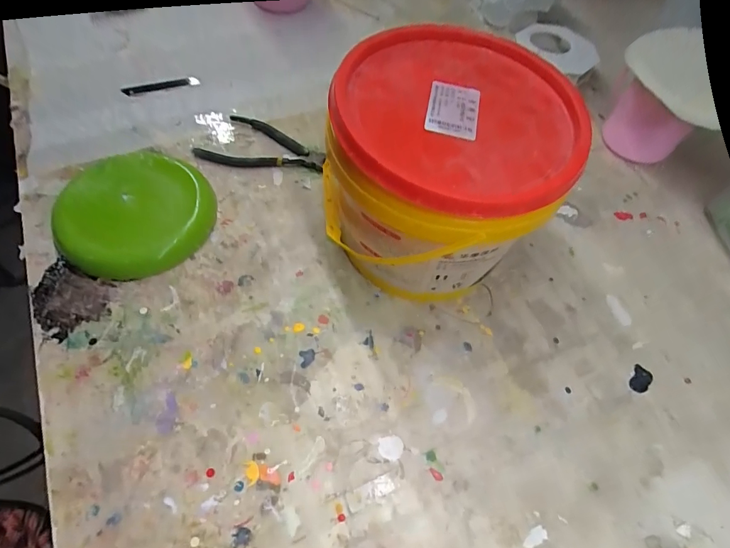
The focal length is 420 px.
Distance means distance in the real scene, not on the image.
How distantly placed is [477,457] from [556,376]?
0.112 meters

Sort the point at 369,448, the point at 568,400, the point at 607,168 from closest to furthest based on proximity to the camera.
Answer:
the point at 369,448 < the point at 568,400 < the point at 607,168

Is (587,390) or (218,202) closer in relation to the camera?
(587,390)

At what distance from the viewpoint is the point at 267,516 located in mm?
316

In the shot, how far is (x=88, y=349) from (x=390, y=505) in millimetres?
285

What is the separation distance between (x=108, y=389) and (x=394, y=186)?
0.946 feet

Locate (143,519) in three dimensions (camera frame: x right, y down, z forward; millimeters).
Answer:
(-162, 179, 308)

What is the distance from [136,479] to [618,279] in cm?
49.0

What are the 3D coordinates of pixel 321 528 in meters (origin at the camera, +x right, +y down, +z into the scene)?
(-0.032, 0.190, 0.315)

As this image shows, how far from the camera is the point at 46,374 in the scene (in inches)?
13.93

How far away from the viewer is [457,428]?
361 mm

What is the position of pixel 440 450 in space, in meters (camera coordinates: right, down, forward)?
(0.062, 0.147, 0.350)

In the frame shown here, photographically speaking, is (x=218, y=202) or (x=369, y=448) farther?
(x=218, y=202)

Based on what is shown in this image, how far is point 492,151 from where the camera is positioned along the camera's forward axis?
0.323m

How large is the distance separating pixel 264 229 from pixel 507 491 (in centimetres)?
32.6

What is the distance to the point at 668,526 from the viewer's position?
334 mm

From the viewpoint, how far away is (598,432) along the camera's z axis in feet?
1.210

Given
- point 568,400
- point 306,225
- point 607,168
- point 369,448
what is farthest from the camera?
point 607,168

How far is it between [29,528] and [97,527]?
0.227m

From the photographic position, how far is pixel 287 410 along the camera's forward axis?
35.7 centimetres

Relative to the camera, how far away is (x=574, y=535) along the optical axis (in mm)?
326

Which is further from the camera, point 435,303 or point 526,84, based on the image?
point 435,303

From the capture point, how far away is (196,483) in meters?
0.322
